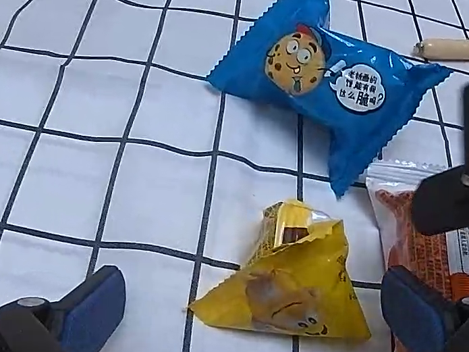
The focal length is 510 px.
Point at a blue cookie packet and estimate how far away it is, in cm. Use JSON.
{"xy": [343, 82], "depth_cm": 19.6}
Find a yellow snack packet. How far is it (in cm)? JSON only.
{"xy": [294, 286], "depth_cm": 14.8}
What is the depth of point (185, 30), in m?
0.26
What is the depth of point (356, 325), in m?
0.16
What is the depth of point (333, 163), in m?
0.22
